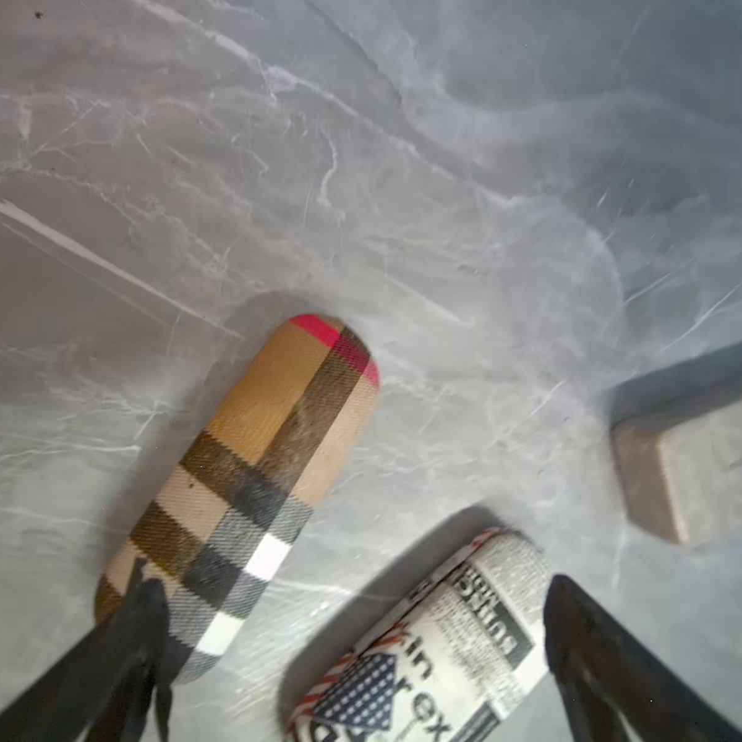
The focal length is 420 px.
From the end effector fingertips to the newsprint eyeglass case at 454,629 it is 12.9 cm.
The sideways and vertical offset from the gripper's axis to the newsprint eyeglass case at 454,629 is 4.4 cm to the right and 10.5 cm down.
